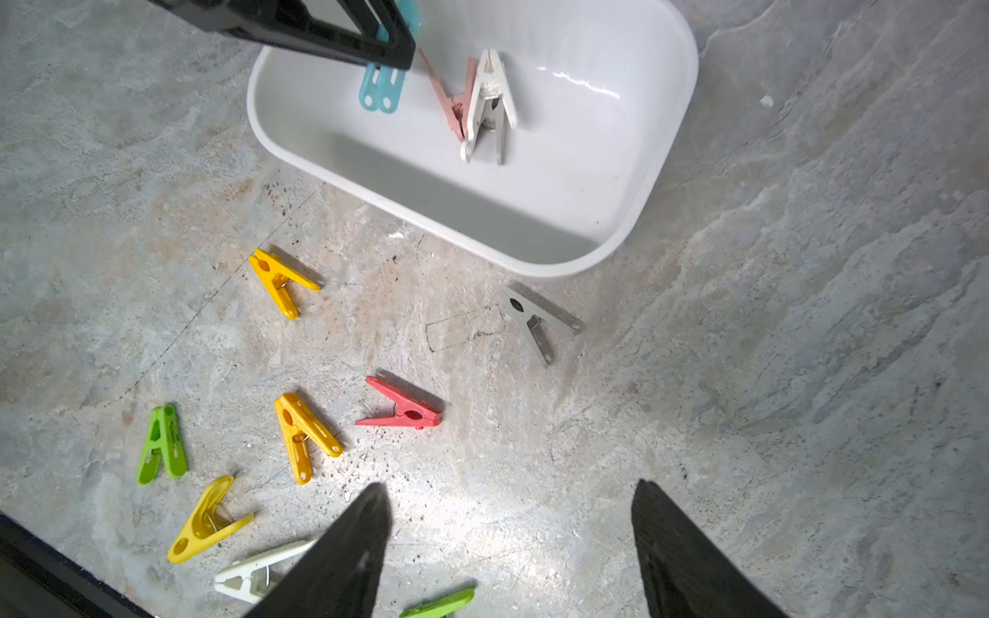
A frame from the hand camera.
The red peg's position minus the fingertip position, in camera axes x right, y down, z forward, units of cm: what is it?
(-5.8, 1.6, 13.1)
